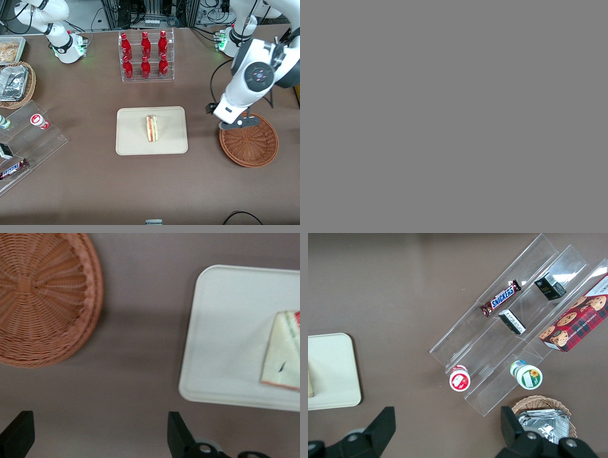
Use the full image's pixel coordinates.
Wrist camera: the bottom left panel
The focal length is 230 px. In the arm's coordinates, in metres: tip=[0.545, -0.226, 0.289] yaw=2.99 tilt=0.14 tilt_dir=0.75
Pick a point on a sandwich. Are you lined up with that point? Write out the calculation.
Sandwich: pixel (286, 352)
Going straight down, the gripper lands at: (125, 328)
Offset right in the image ≈ 0.305 m
Offset up in the image ≈ -0.042 m
Image right, in the arm's axes = (cos(yaw), sin(yaw)) = (cos(2.99), sin(2.99)) = (-0.989, 0.151)
Image up, in the arm's axes = (-sin(yaw), cos(yaw)) = (-0.151, -0.989)
Move = offset right × image right + offset up × image up = 0.305 × (-0.989, 0.151) + (-0.042) × (-0.151, -0.989) = (-0.295, 0.088) m
New position = tip + move = (0.545, -0.226) + (-0.295, 0.088) = (0.250, -0.138) m
Length of the move = √((-0.295)² + 0.088²) = 0.308 m
Lined up (within 0.02 m)? 0.308 ≥ 0.02, so no
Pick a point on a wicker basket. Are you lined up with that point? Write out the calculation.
Wicker basket: pixel (18, 280)
Going straight down, the gripper lands at: (125, 328)
Offset right in the image ≈ -0.196 m
Offset up in the image ≈ 0.092 m
Image right, in the arm's axes = (cos(yaw), sin(yaw)) = (cos(2.99), sin(2.99)) = (-0.989, 0.151)
Image up, in the arm's axes = (-sin(yaw), cos(yaw)) = (-0.151, -0.989)
Move = offset right × image right + offset up × image up = -0.196 × (-0.989, 0.151) + 0.092 × (-0.151, -0.989) = (0.180, -0.121) m
New position = tip + move = (0.545, -0.226) + (0.180, -0.121) = (0.725, -0.347) m
Length of the move = √(0.180² + (-0.121)²) = 0.217 m
Lined up (within 0.02 m)? 0.217 ≥ 0.02, so no
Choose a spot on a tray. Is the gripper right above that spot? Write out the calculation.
Tray: pixel (223, 344)
Going straight down, the gripper lands at: (125, 328)
Offset right in the image ≈ 0.188 m
Offset up in the image ≈ -0.029 m
Image right, in the arm's axes = (cos(yaw), sin(yaw)) = (cos(2.99), sin(2.99)) = (-0.989, 0.151)
Image up, in the arm's axes = (-sin(yaw), cos(yaw)) = (-0.151, -0.989)
Move = offset right × image right + offset up × image up = 0.188 × (-0.989, 0.151) + (-0.029) × (-0.151, -0.989) = (-0.182, 0.057) m
New position = tip + move = (0.545, -0.226) + (-0.182, 0.057) = (0.363, -0.169) m
Length of the move = √((-0.182)² + 0.057²) = 0.191 m
Lined up (within 0.02 m)? 0.191 ≥ 0.02, so no
